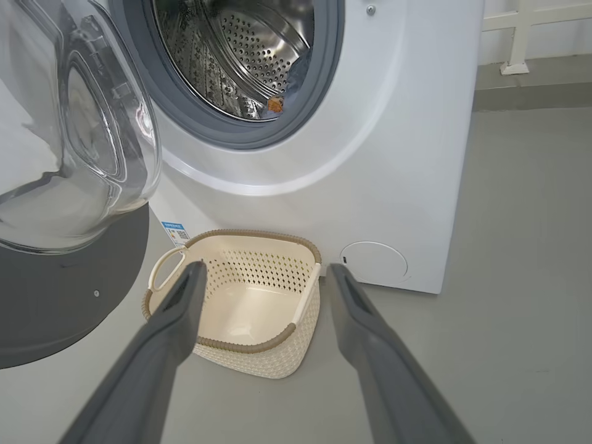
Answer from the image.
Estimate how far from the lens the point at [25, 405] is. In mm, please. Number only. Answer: 481
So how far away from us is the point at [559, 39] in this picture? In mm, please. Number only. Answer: 958
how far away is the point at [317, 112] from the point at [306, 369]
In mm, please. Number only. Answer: 370
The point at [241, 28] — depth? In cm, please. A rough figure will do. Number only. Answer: 63
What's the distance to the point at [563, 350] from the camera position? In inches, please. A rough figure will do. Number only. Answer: 17
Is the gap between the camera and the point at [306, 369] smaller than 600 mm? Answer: yes
